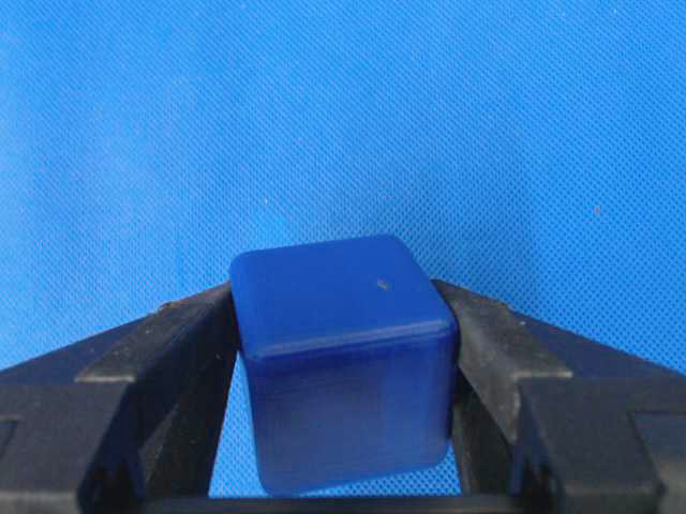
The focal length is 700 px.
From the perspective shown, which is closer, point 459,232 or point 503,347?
point 503,347

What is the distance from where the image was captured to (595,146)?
0.671 ft

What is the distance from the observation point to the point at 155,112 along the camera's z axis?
0.718 feet

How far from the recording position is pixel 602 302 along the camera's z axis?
0.649 ft

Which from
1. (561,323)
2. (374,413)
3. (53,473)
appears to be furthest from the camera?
(561,323)

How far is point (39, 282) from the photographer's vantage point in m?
0.213

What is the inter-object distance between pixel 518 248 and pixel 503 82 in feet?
0.168

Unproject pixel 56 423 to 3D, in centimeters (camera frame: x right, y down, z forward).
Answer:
(-3.2, 1.8, 8.0)

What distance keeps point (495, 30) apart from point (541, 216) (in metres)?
0.060

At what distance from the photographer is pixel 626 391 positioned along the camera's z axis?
85 mm

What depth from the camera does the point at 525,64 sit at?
210mm

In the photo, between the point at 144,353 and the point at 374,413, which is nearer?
the point at 144,353

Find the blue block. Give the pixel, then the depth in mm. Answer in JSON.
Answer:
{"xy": [343, 363], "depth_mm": 117}

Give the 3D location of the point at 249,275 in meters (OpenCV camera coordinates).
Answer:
(-0.017, 0.002, 0.135)

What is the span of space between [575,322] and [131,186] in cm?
13.9

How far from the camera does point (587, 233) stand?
0.201 metres

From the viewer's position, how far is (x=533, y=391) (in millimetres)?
92

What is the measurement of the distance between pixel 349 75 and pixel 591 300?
0.323 ft
